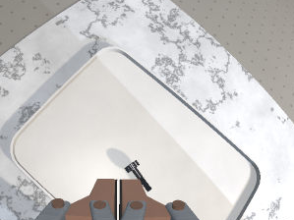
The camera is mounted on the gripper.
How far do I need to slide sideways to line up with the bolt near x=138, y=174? Right 0.018 m.
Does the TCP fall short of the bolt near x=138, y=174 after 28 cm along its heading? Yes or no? No.
